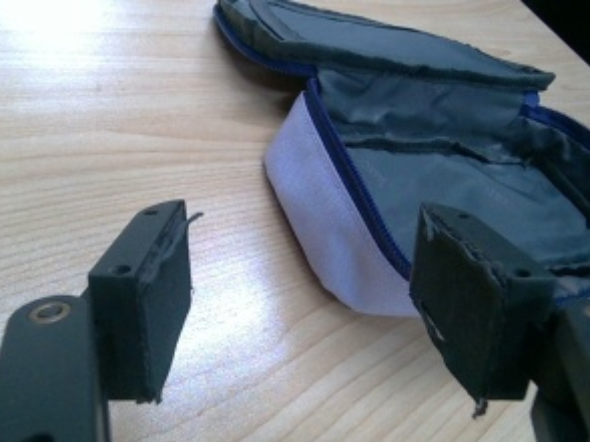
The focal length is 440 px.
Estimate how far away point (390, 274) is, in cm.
15.3
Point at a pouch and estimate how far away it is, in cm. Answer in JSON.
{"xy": [420, 125], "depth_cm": 26.0}
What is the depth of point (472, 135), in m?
0.279
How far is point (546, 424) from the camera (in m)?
0.069
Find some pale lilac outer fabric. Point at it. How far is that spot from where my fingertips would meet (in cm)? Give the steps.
Where the fingertips would meet: pixel (294, 222), depth: about 10.8 cm
Pale lilac outer fabric: pixel (358, 276), depth: about 16.4 cm
Forward = object depth - fingertip depth = 16.4 - 10.8 = 5.6 cm
Right of the fingertips: about 2.6 cm
Down from the fingertips: about 1.8 cm
Distance = sqrt(forward^2 + right^2 + down^2) = sqrt(5.6^2 + 2.6^2 + 1.8^2) = 6.4 cm
